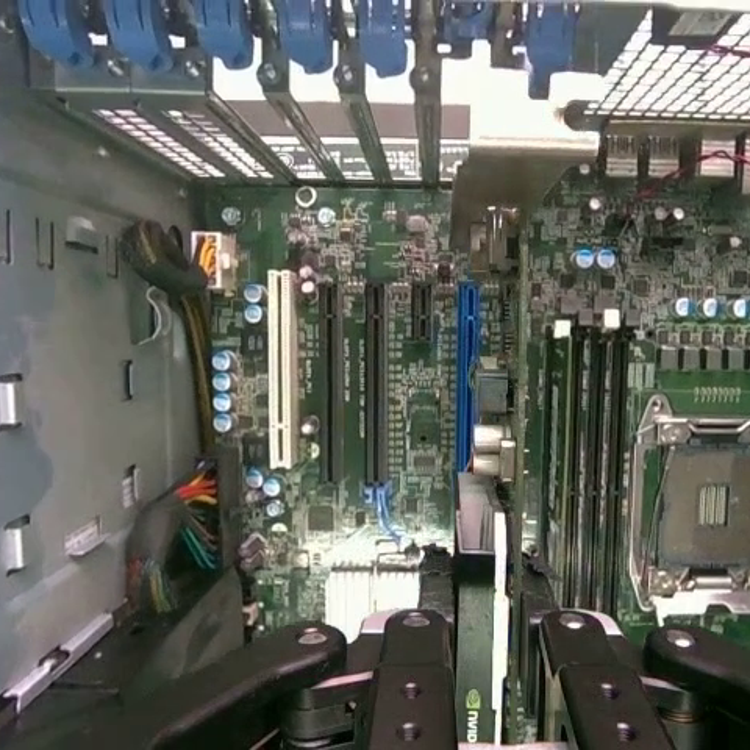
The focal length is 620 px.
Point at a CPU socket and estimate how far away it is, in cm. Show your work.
Location: (713, 519)
Opposite edges: (714, 417), (714, 607)
Apparent span = 607 - 417 = 190 px
True span ~ 8.7 cm
Depth = focal length * true span / apparent span = 620 * 8.7 / 190 = 28.4 cm
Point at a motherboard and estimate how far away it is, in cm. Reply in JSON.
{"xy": [671, 374], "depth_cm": 28.2}
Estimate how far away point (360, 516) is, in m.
0.28
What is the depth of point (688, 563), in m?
0.29
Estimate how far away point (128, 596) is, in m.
0.21
